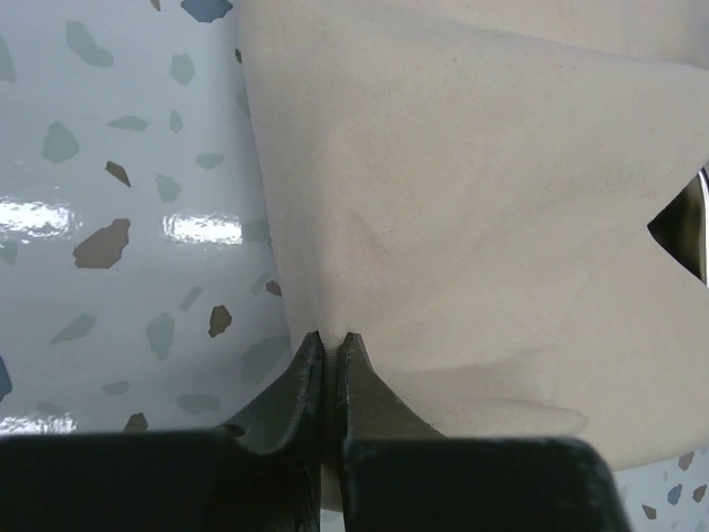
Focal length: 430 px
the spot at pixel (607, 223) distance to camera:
9.2 inches.
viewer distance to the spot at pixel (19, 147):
5.6 inches.
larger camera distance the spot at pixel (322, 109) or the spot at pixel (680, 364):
The spot at pixel (680, 364).
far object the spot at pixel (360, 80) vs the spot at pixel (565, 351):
The spot at pixel (565, 351).
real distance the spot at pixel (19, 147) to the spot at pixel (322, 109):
4.2 inches.
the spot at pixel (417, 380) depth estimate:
7.4 inches.
